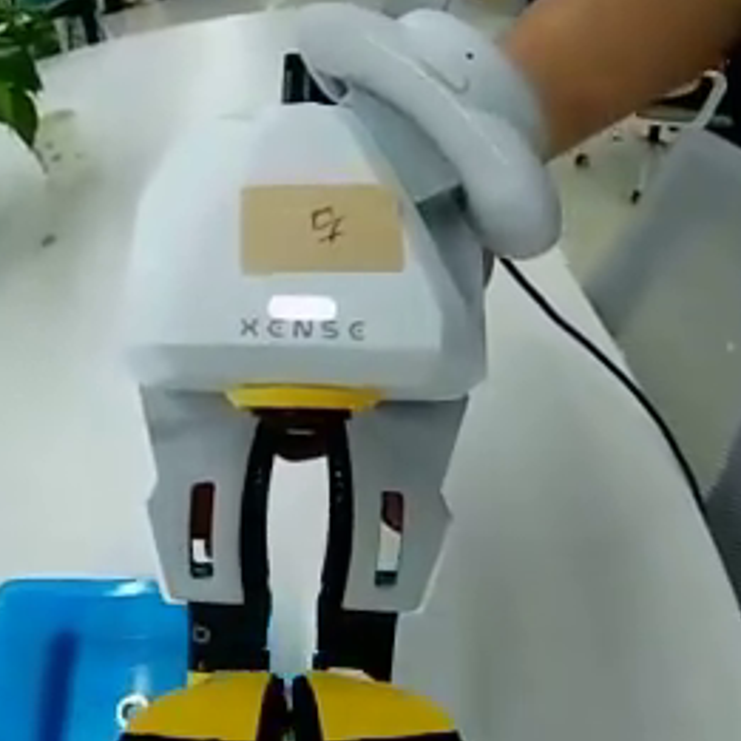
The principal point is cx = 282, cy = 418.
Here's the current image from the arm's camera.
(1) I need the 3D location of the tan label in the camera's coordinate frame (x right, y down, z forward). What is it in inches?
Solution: (0.1, -1.1, 3.6)
